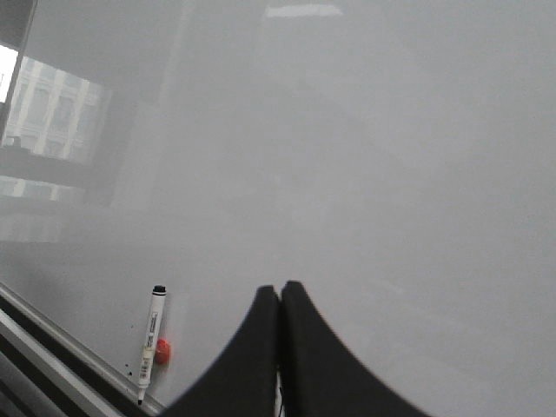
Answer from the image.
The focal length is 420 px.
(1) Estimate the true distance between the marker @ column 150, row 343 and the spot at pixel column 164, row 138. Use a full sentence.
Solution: As the crow flies, the marker @ column 150, row 343 to the spot at pixel column 164, row 138 is 243 millimeters.
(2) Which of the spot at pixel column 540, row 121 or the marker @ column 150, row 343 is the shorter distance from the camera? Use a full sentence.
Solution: In this photo, of the spot at pixel column 540, row 121 and the marker @ column 150, row 343, the one closer to the camera is the spot at pixel column 540, row 121.
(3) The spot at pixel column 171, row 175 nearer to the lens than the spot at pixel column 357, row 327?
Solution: No
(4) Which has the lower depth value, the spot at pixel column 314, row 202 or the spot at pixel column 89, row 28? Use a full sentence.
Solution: Out of the spot at pixel column 314, row 202 and the spot at pixel column 89, row 28, closest to the camera is the spot at pixel column 314, row 202.
